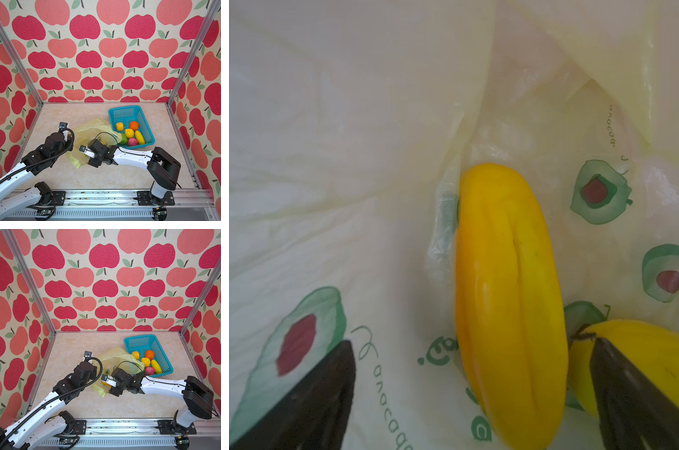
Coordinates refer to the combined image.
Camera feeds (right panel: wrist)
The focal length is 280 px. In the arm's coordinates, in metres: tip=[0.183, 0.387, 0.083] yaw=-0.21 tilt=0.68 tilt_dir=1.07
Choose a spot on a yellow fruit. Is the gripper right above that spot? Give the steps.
Yellow fruit: pixel (505, 302)
Spot straight below the gripper: (441, 310)
Error right in the image ≈ 0.022 m
Error up in the image ≈ 0.011 m
Image right, in the arm's axes = (cos(yaw), sin(yaw)) = (cos(-0.21), sin(-0.21)) = (0.978, -0.208)
Image up, in the arm's axes = (-sin(yaw), cos(yaw)) = (0.208, 0.978)
Move = error right · image right + error up · image up = 0.022 · (0.978, -0.208) + 0.011 · (0.208, 0.978) = (0.024, 0.006) m
Target = tip + move = (0.183, 0.387) + (0.024, 0.006) = (0.207, 0.393) m
Distance to move = √(0.024² + 0.006²) = 0.025 m
Lined up (within 0.02 m)? 0.025 ≥ 0.02, so no
